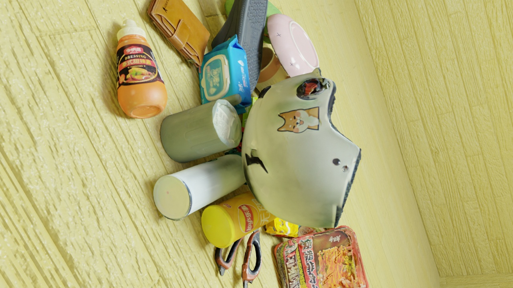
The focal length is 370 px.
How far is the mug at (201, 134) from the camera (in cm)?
59.9
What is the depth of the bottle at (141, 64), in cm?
52.7
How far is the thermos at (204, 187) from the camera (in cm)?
61.5
